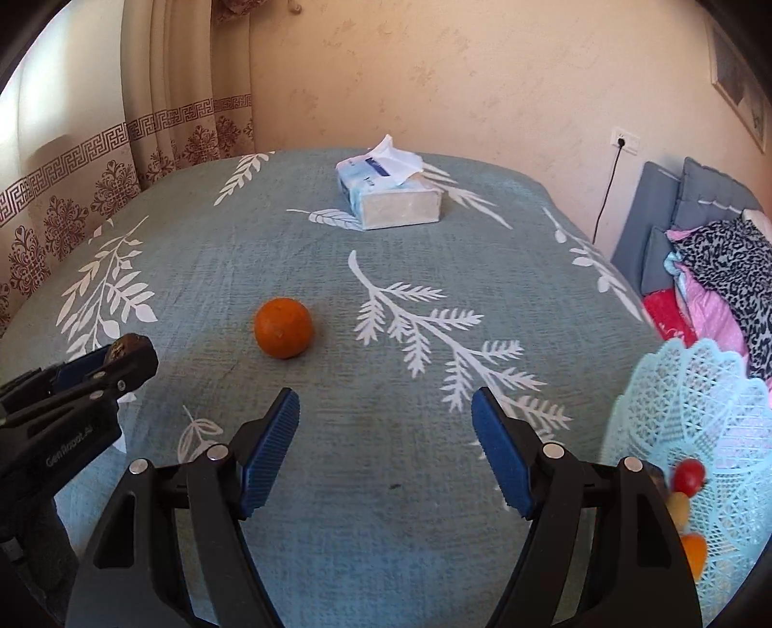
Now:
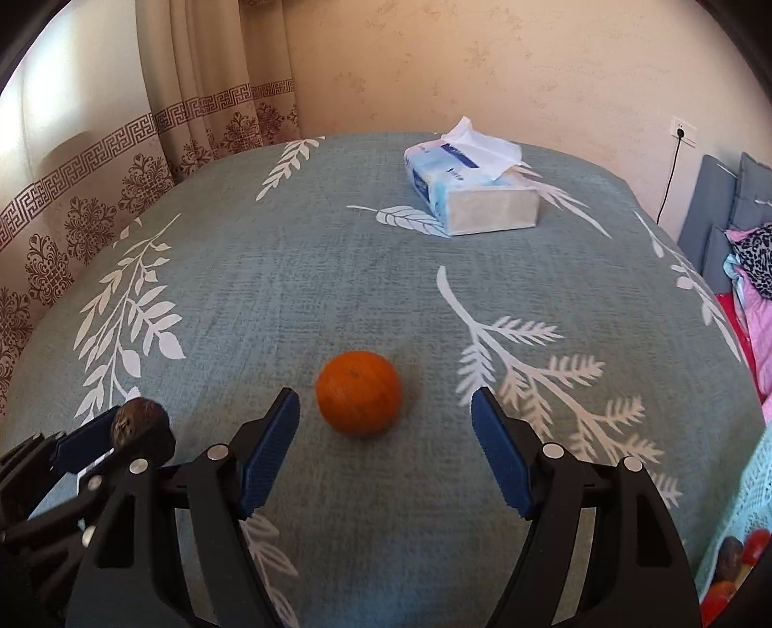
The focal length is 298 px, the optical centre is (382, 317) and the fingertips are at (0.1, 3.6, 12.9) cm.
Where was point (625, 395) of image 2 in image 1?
[503, 338]
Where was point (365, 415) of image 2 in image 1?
[284, 335]
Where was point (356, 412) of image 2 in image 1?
[278, 333]
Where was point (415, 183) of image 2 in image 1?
[342, 191]
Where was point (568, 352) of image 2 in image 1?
[448, 306]
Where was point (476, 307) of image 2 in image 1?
[376, 277]
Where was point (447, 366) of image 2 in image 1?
[349, 315]
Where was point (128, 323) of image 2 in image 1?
[107, 301]
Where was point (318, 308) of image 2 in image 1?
[259, 281]
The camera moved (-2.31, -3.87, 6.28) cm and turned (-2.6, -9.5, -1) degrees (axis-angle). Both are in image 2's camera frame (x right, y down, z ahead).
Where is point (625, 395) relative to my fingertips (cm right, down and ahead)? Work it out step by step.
Same point in image 1: (503, 338)
Lens distortion: too large to triangulate
Estimated depth ≈ 13.0 cm
Right of the camera ≈ 14.6 cm
Down from the camera ≈ 4.7 cm
Offset = (right, down, depth) - fingertips = (14.6, 4.7, 13.0) - (0.1, 3.6, 12.9) = (14.5, 1.1, 0.1) cm
If I closed now, would that point be between the fingertips? no
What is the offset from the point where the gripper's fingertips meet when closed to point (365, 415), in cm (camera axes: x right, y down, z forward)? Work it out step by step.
Same point in image 1: (284, 335)
Lens distortion: small
With the camera's turn undone = (284, 335) rotated by (2.6, 9.5, 1) degrees = (336, 320)
Disparity in y = 320 - 415 = -95 px
Pixels from centre = 320 - 317 = 3 px
Depth = (focal length · move down - pixels from centre · move ahead) / disparity = (298 · (-3.87) - 3 · 6.28) / (-95) = (-1153.26 - 18.84) / (-95) = -1172.1 / (-95) = 12.3 cm
Right of the camera ≈ -0.8 cm
Down from the camera ≈ 4.2 cm
Offset = (right, down, depth) - fingertips = (-0.8, 4.2, 12.3) - (0.1, 3.6, 12.9) = (-0.9, 0.6, -0.6) cm
If I closed now, would that point be between the fingertips? yes
